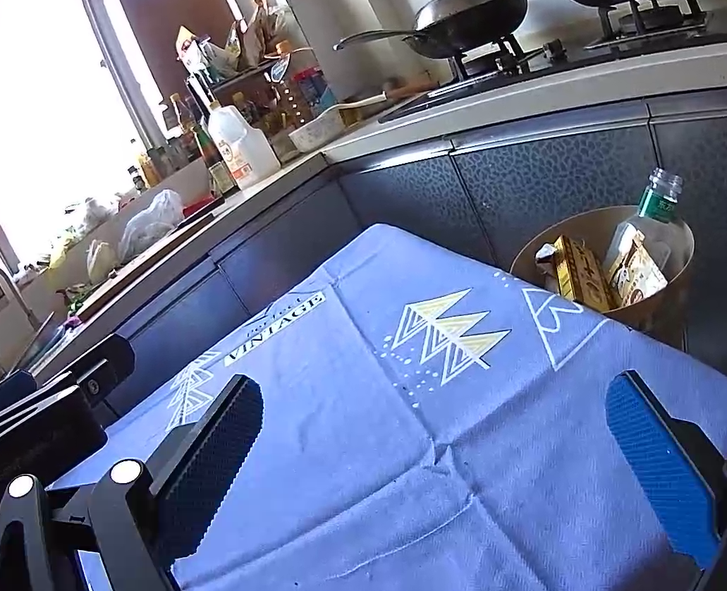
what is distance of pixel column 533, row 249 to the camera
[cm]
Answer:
Around 49.4 centimetres.
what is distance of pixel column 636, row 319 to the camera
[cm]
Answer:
Around 32.9 centimetres.
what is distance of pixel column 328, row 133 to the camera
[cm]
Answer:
Around 104.5 centimetres.
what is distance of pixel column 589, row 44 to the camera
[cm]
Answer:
Around 60.4 centimetres.
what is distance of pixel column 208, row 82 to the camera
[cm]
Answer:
Around 116.4 centimetres.
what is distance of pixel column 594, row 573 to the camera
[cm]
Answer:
Around 16.4 centimetres.
